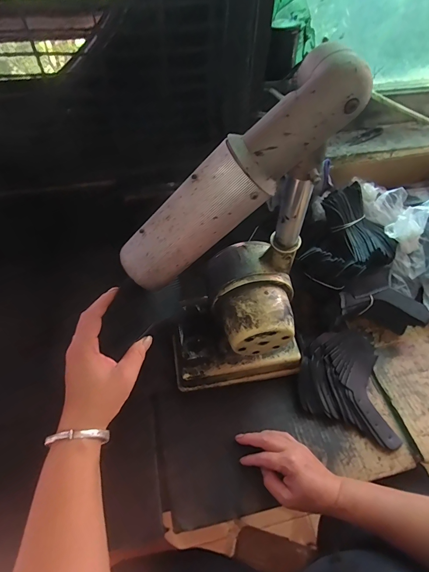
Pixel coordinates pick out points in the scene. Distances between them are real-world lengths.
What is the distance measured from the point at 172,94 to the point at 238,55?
11.5cm

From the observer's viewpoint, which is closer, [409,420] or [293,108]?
[293,108]

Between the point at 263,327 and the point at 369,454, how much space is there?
0.285 meters

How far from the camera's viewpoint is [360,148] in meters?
0.708

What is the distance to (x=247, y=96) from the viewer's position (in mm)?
516

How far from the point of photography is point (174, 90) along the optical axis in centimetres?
50.3

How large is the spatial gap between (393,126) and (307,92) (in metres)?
0.663

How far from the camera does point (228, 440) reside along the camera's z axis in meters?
0.501

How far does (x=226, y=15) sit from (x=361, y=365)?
574 mm

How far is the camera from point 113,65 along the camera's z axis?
1.545 feet

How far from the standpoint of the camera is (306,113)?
0.781 feet

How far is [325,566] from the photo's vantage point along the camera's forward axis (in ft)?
1.233

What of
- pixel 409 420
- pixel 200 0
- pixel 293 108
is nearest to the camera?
pixel 293 108

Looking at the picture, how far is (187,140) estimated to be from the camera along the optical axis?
56.0cm

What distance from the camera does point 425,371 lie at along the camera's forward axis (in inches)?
22.39

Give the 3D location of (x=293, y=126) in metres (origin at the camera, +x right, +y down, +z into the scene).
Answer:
(0.060, -0.122, 0.244)

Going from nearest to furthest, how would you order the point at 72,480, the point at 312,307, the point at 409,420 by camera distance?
the point at 72,480
the point at 409,420
the point at 312,307

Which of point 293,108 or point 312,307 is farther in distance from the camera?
point 312,307

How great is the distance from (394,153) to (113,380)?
0.748m

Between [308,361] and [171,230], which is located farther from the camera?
[308,361]

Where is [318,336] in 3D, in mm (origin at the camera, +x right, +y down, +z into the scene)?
(193, 93, 590)

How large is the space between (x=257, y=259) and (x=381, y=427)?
0.340 meters

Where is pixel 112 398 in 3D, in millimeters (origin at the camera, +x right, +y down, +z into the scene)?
(-102, 112, 319)
